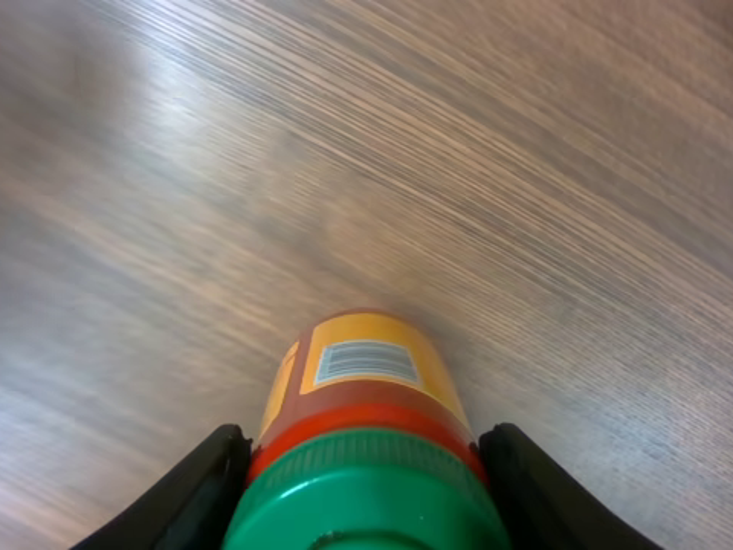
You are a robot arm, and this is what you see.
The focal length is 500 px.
> From where this photo was taken, how far away is the point at column 263, row 138?
(A) 11.1 centimetres
(B) 24.3 centimetres
(B)
> distance from camera to the point at column 700, row 303?
(A) 48.0 centimetres
(B) 25.9 centimetres
(C) 89.0 centimetres
(B)
> Checking: how far is the point at column 629, row 445 from my camera right now?
(A) 121.0 centimetres
(B) 257.5 centimetres
(C) 56.8 centimetres
(D) 26.7 centimetres
(D)
> What depth would a depth sensor at the camera report for the point at column 469, row 174?
(A) 24.8 centimetres
(B) 39.7 centimetres
(A)
> How far from the camera would you say the point at column 584, row 28 is?
(A) 7.3 centimetres
(B) 13.3 centimetres
(C) 4.1 centimetres
(D) 24.1 centimetres
(D)
> What depth does the camera see the point at column 715, row 504 at?
(A) 27.2 centimetres
(B) 92.7 centimetres
(C) 50.2 centimetres
(A)
